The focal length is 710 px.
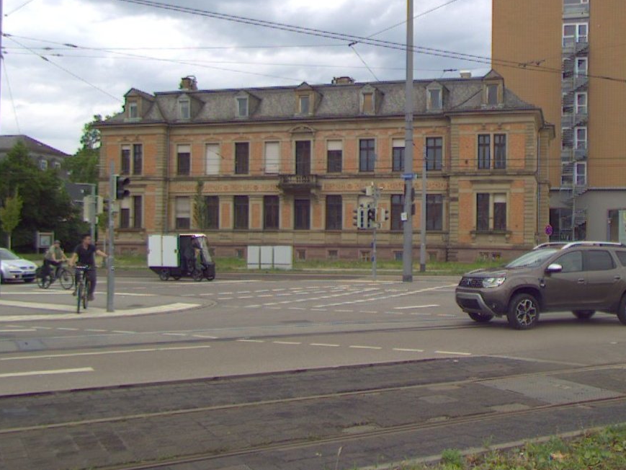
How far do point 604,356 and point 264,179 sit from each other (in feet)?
159

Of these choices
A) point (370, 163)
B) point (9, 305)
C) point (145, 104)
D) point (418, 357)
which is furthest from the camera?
point (145, 104)

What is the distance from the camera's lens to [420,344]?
10.2 meters

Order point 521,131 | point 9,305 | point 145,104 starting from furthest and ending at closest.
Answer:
point 145,104
point 521,131
point 9,305

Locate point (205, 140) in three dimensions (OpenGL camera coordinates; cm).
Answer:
(-856, 741, -5883)

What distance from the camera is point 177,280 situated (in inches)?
1099

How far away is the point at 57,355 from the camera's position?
31.2 feet

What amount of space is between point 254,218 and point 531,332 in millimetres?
46252

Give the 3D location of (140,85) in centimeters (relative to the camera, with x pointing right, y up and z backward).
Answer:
(-1437, 1213, -6164)

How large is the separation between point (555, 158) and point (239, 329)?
2712 inches

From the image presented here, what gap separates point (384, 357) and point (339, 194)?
46.0 m

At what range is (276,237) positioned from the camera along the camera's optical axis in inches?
2212

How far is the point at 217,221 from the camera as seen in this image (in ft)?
191

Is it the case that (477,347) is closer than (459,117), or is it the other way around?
(477,347)

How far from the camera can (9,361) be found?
8.96 metres

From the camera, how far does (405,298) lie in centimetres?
1882

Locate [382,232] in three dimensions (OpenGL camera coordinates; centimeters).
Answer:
(530, 18, -5344)

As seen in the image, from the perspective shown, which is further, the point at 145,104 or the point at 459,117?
the point at 145,104

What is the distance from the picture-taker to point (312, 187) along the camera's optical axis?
5471 cm

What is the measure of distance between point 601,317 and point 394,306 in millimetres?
4818

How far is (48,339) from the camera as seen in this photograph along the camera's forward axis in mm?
11249

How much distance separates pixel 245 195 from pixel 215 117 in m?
6.51

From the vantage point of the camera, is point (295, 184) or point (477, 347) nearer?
point (477, 347)
